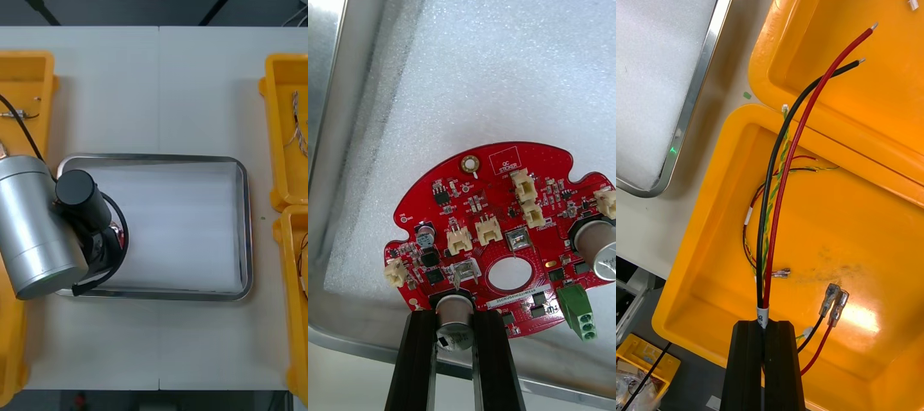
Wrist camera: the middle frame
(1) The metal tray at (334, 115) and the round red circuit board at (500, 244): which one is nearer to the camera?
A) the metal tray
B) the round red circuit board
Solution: A) the metal tray
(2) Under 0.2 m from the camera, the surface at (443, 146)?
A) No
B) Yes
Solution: B) Yes
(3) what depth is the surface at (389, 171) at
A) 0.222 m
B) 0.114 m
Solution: B) 0.114 m
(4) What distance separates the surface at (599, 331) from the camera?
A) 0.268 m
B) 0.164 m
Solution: B) 0.164 m
